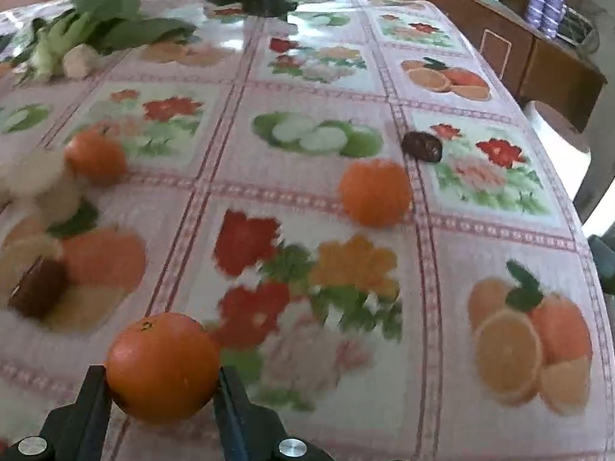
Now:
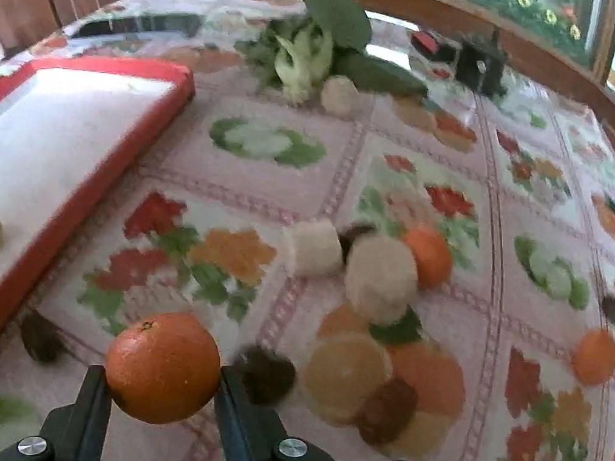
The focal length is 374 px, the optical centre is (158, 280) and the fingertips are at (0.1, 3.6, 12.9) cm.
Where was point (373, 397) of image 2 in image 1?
[23, 278]
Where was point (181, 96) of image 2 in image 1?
out of view
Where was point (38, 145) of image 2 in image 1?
out of view
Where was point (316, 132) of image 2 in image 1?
[54, 97]
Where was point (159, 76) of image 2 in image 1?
out of view
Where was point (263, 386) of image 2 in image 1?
out of view
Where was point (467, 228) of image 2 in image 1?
[183, 124]
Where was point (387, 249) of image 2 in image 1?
[40, 161]
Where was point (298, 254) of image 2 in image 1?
out of view
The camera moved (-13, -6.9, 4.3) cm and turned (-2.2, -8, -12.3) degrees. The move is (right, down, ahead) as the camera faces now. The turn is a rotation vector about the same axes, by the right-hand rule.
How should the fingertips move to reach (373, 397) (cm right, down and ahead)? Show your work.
Match in image 1: (23, 278)
Lens distortion: too large to triangulate
Depth by eye ≈ 13.6 cm
Right of the camera ≈ 9.3 cm
Down from the camera ≈ 5.1 cm
From the fingertips = (right, down, depth) - fingertips = (9.3, 5.1, 13.6) - (0.1, 3.6, 12.9) = (9.2, 1.5, 0.7) cm
Between the fingers? no
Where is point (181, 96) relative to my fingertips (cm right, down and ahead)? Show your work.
Match in image 1: out of view, so can't triangulate
Depth by eye ≈ 26.0 cm
Right of the camera ≈ 1.8 cm
Down from the camera ≈ -14.0 cm
From the fingertips = (right, down, depth) - fingertips = (1.8, -14.0, 26.0) - (0.1, 3.6, 12.9) = (1.7, -17.6, 13.1) cm
Between the fingers? no
